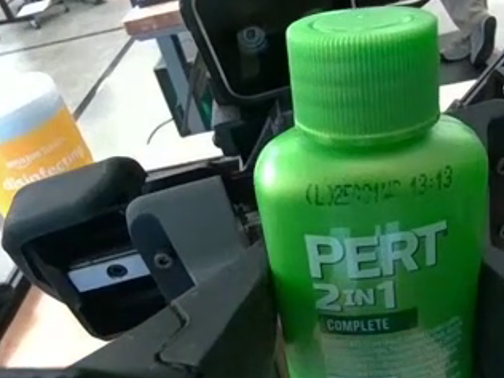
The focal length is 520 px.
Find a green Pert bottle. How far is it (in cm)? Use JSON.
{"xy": [374, 174], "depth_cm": 7.8}
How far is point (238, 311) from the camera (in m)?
0.07
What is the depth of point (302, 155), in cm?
8.2
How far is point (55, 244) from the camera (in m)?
0.16
